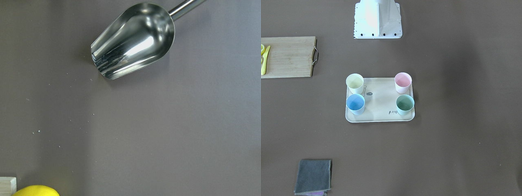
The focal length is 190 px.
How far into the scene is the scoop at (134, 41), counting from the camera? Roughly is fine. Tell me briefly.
Somewhere near 317 millimetres.

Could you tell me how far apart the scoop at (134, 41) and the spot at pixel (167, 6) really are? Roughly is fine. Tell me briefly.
Approximately 97 millimetres.

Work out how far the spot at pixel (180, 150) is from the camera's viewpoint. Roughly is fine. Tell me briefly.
Close to 352 millimetres.

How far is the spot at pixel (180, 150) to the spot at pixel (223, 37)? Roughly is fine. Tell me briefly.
About 226 millimetres apart.

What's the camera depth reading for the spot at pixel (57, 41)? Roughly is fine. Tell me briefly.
Close to 338 millimetres.

